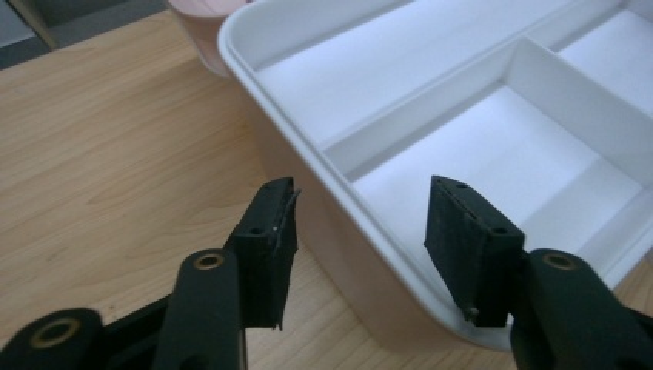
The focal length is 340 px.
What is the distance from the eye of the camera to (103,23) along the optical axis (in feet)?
4.073

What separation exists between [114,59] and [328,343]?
0.314m

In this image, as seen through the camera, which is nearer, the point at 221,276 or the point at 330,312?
the point at 221,276

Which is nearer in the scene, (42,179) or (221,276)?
(221,276)

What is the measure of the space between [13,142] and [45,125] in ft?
0.082

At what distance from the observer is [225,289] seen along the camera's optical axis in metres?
0.061

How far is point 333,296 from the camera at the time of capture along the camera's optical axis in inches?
8.24

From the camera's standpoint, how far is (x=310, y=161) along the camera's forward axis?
0.346 ft

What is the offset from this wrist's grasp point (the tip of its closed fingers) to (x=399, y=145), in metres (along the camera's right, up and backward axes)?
(0.032, 0.030, -0.076)

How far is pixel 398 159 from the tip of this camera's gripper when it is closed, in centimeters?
8.2

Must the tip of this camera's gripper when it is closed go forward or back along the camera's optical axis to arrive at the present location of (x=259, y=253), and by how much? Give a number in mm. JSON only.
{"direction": "back", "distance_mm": 41}

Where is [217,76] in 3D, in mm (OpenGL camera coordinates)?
(-99, 99, -302)

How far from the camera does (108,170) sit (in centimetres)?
25.2

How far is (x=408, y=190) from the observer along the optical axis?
180 mm

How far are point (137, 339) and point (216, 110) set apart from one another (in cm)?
24.7

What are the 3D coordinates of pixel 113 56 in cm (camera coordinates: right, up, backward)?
(-20.2, 12.2, -31.4)

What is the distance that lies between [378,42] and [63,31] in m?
1.505

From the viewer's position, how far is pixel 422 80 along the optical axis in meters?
0.193

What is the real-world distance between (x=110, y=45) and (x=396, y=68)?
28.9 centimetres

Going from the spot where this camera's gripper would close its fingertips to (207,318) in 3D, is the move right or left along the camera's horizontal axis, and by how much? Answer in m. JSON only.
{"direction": "left", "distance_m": 0.029}

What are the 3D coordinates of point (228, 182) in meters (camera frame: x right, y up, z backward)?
(-0.073, 0.002, -0.249)

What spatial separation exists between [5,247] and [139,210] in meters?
0.086

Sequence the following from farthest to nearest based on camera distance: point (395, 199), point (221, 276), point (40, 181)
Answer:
point (40, 181) > point (395, 199) > point (221, 276)

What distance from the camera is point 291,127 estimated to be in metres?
0.118

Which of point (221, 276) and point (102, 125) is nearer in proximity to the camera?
point (221, 276)

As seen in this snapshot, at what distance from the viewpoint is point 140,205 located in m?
0.238

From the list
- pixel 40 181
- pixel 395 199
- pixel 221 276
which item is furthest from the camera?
pixel 40 181
